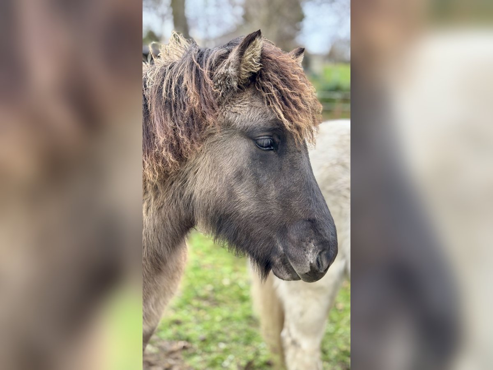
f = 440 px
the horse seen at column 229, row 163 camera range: 94.7cm
